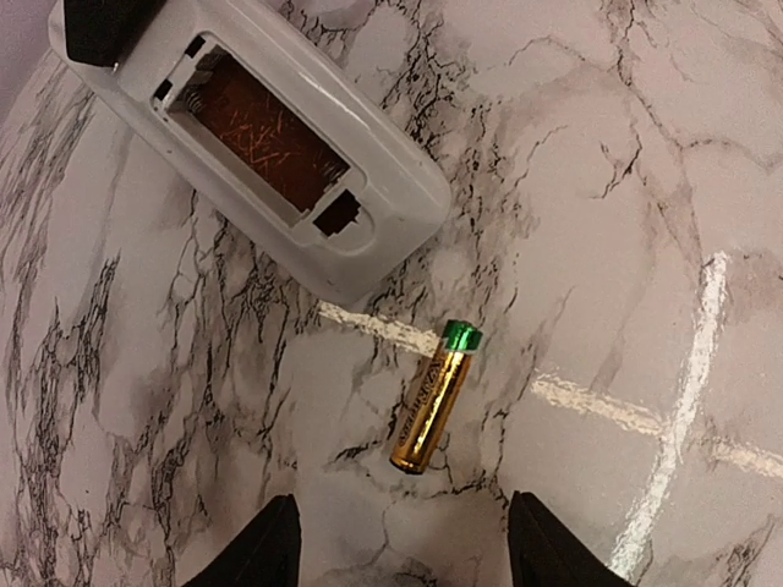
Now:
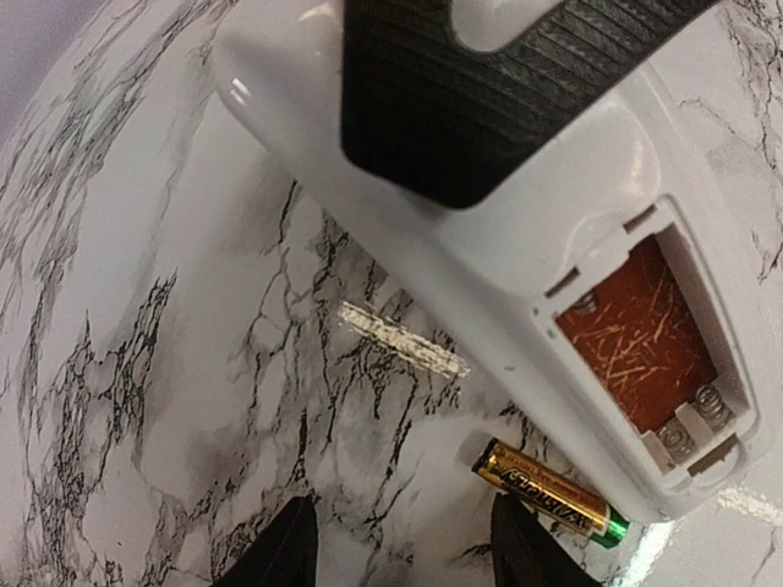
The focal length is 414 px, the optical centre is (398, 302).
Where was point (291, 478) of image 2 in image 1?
[203, 403]
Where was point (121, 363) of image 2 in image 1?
[82, 334]
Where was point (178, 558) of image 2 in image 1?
[128, 492]
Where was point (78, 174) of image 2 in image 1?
[45, 187]
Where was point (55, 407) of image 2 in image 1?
[35, 384]
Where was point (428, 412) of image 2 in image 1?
[298, 332]
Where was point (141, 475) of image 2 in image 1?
[99, 424]
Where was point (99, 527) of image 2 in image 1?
[71, 481]
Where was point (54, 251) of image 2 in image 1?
[29, 254]
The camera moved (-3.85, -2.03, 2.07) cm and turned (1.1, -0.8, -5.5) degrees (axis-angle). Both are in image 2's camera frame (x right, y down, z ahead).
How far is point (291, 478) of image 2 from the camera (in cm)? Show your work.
Same point in image 1: (203, 403)
Lens distortion: too large to triangulate
Depth by eye ≈ 11.1 cm
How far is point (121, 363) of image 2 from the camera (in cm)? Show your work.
Same point in image 1: (82, 334)
Lens distortion: too large to triangulate
Depth by eye ≈ 13.6 cm
